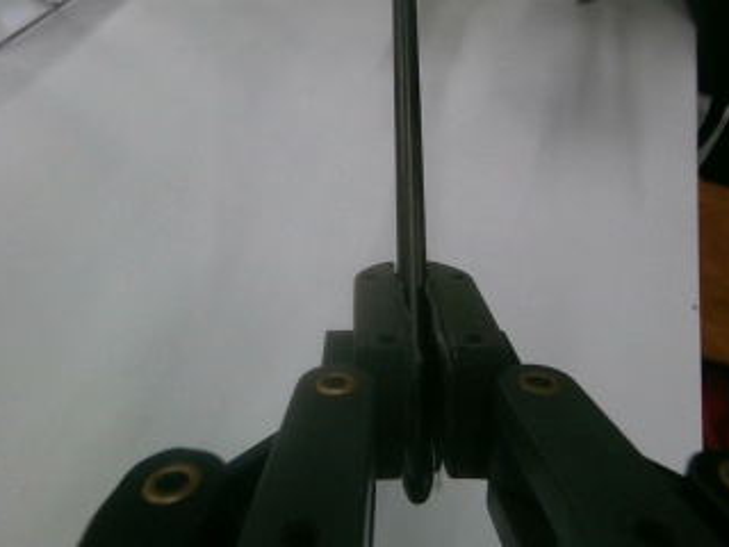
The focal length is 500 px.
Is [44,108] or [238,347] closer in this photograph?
[238,347]

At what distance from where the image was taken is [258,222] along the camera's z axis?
19.3cm

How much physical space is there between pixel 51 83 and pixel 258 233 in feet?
0.379

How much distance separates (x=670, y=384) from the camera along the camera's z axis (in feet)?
0.625

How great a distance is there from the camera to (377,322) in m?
0.087

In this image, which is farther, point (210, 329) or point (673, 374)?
point (673, 374)

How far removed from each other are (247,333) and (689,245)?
0.675 feet

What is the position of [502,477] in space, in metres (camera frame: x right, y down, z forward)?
(0.021, 0.031, 0.075)

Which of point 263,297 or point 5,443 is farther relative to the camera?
point 263,297

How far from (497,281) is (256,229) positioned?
0.098 meters

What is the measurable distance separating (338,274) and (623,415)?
11.6 centimetres

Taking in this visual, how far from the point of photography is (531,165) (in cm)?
23.9

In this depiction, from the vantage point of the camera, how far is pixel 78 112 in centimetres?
20.3

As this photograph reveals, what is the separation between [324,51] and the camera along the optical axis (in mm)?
254

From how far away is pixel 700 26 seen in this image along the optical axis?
34.4 cm

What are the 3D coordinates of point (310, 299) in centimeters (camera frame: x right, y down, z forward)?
(-2.0, 1.0, 18.0)

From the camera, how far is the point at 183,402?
153mm

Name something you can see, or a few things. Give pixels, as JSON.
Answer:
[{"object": "thin black rod", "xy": [406, 137]}]
